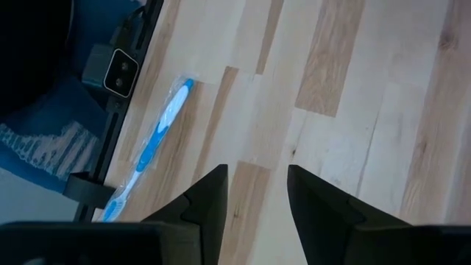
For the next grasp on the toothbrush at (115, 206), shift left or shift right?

I'm going with left.

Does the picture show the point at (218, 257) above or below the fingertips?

In the picture, the point at (218, 257) is below the fingertips.

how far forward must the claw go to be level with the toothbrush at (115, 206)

12 cm forward.

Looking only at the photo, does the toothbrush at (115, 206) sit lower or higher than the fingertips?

In the photo, the toothbrush at (115, 206) appears lower than the fingertips.

